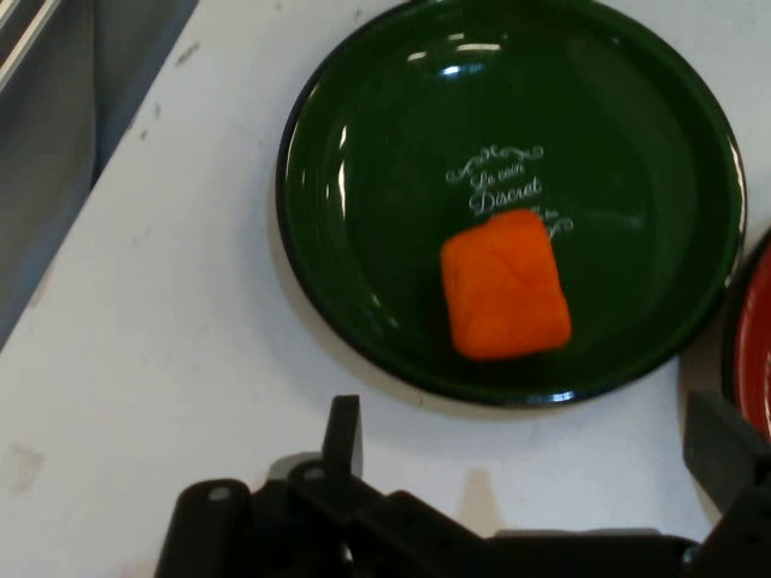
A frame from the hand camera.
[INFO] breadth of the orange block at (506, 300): 4.9 cm
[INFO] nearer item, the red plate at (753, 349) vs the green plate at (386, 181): The red plate
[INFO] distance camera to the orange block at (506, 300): 31.0 cm
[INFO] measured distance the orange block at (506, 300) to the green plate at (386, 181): 11.2 cm
